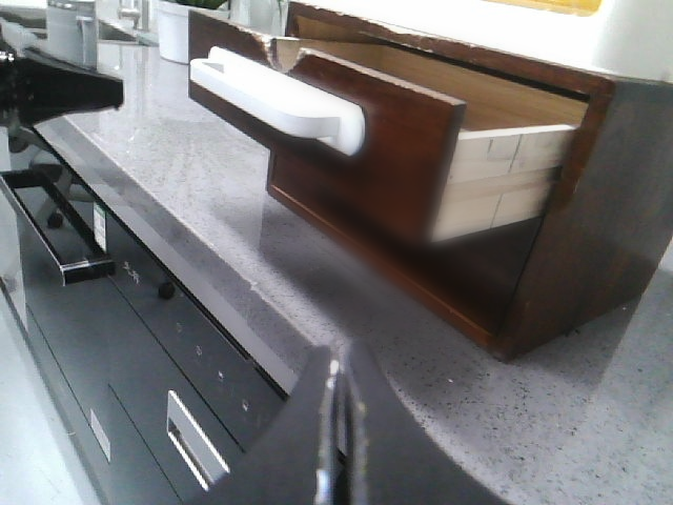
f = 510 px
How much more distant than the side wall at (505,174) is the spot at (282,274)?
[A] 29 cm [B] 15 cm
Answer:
B
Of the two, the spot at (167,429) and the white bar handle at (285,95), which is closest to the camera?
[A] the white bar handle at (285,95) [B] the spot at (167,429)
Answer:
A
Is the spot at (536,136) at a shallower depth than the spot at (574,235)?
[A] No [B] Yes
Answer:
B
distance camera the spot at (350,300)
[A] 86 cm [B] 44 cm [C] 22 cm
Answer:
B
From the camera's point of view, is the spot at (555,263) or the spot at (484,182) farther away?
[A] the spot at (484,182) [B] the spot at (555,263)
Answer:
B
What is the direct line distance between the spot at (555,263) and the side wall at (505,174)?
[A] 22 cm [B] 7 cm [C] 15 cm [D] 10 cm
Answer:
D
